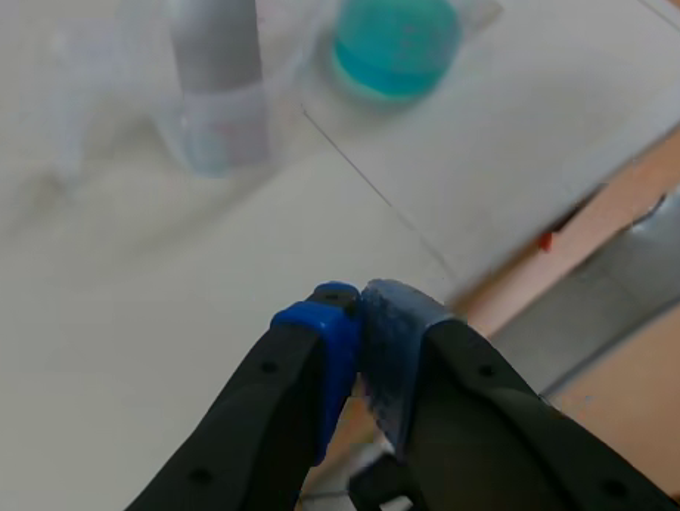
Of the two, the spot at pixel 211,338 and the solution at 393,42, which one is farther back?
solution at 393,42
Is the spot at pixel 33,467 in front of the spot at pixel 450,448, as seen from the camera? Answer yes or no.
No
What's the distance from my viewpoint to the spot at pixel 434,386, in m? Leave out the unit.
0.100
